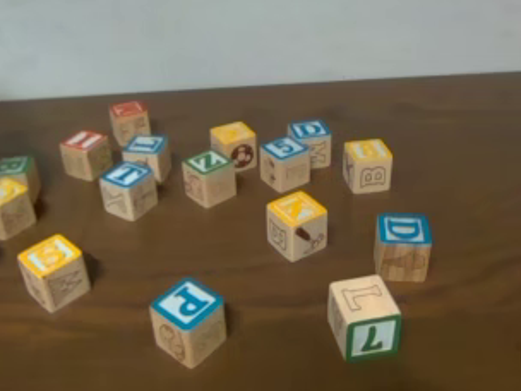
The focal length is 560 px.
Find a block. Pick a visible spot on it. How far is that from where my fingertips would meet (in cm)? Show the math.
Where the fingertips would meet: at (240, 366), depth: about 9.5 cm
Block: at (187, 309), depth: about 29.5 cm
Ahead = object depth - fingertip depth = 29.5 - 9.5 = 20.0 cm
Right of the fingertips: about -2.8 cm
Down from the fingertips: about 4.3 cm
Straight-line distance = sqrt(ahead^2 + right^2 + down^2) = sqrt(20.0^2 + (-2.8)^2 + 4.3^2) = 20.6 cm
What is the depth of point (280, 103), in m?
0.59
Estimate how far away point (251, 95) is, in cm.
60.8
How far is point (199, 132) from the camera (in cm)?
53.6
